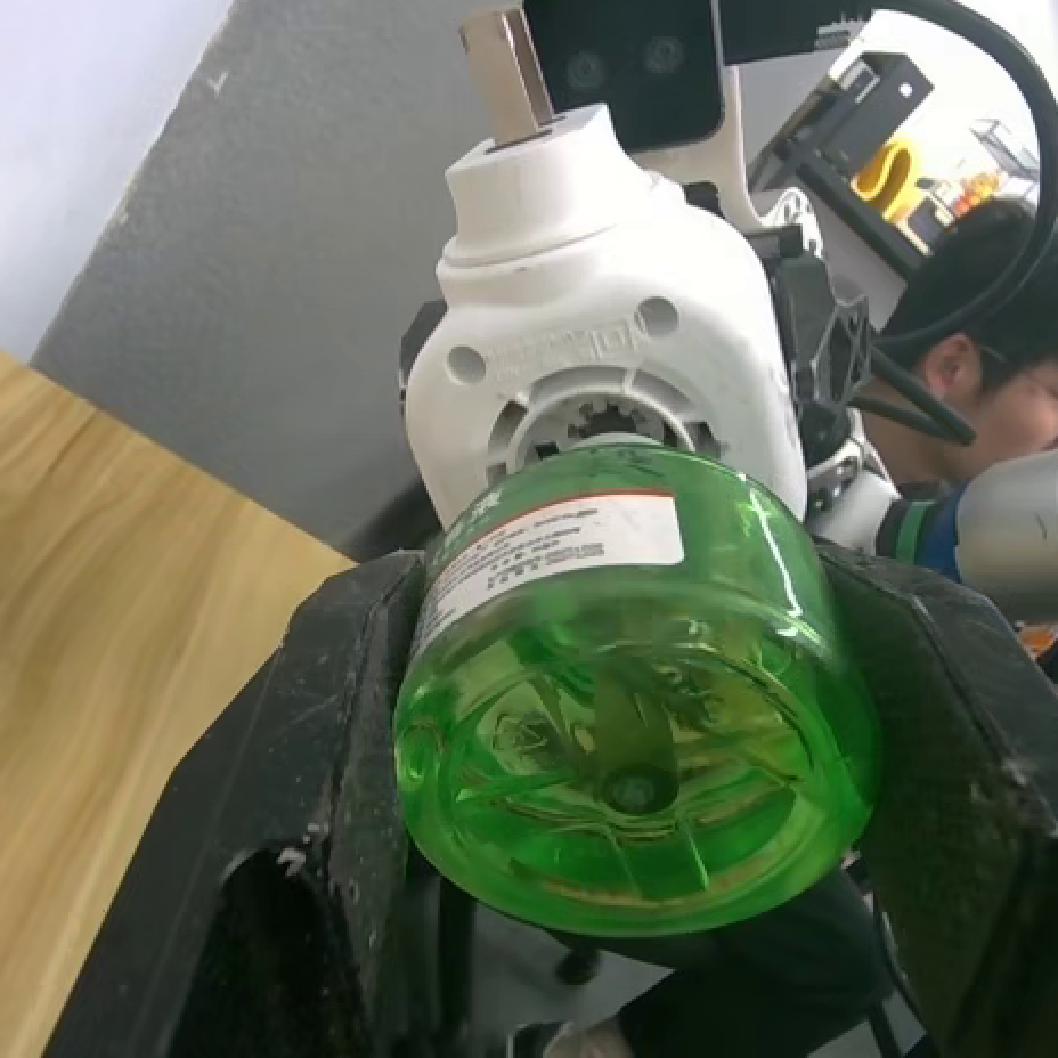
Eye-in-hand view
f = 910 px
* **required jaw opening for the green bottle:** 3.8 centimeters.
